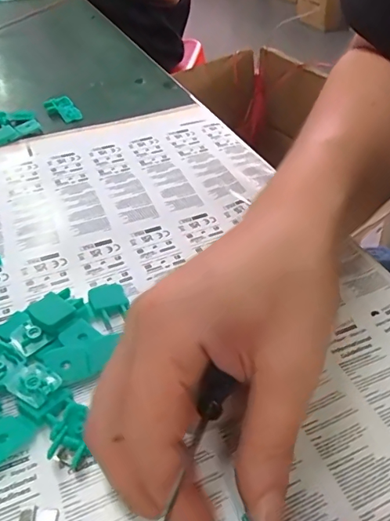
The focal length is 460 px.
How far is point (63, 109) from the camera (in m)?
0.46
